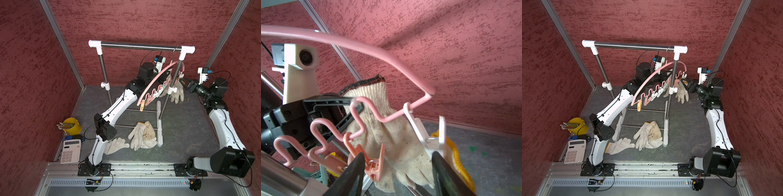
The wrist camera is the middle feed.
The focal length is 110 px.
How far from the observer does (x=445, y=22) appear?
0.316m

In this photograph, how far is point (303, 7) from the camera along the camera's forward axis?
0.724 m

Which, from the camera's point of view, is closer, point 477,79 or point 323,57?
point 477,79

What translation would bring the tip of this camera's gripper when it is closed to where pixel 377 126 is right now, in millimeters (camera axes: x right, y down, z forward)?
(-25, -12, 58)

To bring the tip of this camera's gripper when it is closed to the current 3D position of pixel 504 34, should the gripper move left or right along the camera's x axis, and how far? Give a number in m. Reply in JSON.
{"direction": "right", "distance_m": 0.277}

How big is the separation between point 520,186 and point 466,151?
0.510 ft

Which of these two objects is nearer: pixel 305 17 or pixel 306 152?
pixel 306 152

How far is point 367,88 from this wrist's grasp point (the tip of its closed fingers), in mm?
86

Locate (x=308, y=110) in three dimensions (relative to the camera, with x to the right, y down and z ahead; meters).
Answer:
(-0.112, 0.015, 0.156)

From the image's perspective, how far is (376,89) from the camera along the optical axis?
0.148 m

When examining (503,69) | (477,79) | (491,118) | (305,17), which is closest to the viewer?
(503,69)

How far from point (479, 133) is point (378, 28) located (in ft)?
2.014

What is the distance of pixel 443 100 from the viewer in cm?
51.6

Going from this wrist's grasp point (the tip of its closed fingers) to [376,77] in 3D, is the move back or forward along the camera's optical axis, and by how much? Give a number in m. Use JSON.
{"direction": "forward", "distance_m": 0.050}

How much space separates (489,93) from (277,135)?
0.529 metres

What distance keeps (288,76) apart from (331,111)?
7.0 centimetres

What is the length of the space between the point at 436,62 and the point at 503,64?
194 millimetres

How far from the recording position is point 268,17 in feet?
2.086

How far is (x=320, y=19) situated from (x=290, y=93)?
83.3cm

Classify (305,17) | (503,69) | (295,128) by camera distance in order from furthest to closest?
(305,17), (503,69), (295,128)

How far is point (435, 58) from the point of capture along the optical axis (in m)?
0.406

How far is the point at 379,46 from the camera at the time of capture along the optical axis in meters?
0.555

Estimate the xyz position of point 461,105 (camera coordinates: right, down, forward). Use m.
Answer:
(0.309, 0.028, 0.464)

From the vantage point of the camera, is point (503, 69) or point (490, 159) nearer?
point (503, 69)

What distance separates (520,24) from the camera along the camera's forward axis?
0.748ft

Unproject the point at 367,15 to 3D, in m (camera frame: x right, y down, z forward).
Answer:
(-0.102, -0.335, 0.479)

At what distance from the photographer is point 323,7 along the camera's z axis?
2.145 ft
